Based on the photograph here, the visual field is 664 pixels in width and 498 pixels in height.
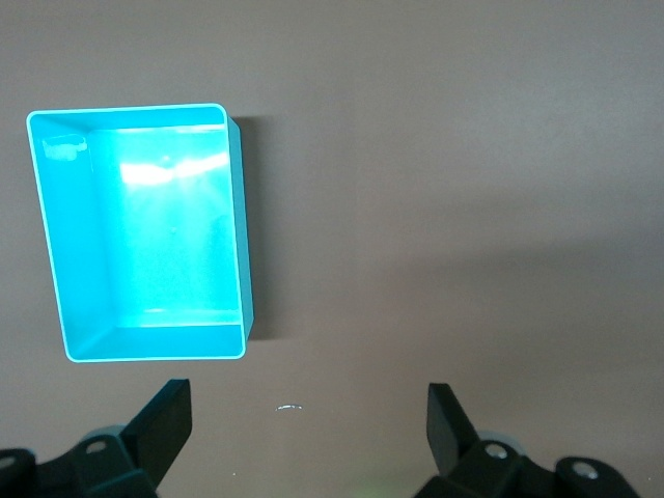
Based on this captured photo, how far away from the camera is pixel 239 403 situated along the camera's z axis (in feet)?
2.141

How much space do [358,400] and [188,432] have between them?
53.9 cm

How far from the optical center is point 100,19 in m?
0.547

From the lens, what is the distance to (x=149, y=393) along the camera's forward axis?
65.1 cm

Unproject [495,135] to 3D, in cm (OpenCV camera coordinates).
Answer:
(22.9, -16.9, 57.3)

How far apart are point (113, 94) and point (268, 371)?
18.49 inches

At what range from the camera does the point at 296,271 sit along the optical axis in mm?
611

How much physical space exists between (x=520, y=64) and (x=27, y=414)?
0.936 meters

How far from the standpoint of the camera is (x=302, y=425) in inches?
25.96

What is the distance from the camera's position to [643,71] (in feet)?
1.824

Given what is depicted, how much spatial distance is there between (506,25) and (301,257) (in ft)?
1.421

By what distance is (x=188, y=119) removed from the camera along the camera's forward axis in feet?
1.769

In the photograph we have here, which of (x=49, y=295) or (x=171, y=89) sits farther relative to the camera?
(x=49, y=295)

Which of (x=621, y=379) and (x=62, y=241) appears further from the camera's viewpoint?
(x=621, y=379)

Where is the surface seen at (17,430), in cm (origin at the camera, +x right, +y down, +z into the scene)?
(-52.8, 29.3, 66.3)

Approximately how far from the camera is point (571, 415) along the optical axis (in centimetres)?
65.3

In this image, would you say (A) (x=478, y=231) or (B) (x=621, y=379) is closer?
(A) (x=478, y=231)

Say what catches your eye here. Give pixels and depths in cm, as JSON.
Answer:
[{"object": "scrap", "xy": [292, 408], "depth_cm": 65.4}, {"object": "bin", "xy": [241, 239], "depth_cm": 56.5}]
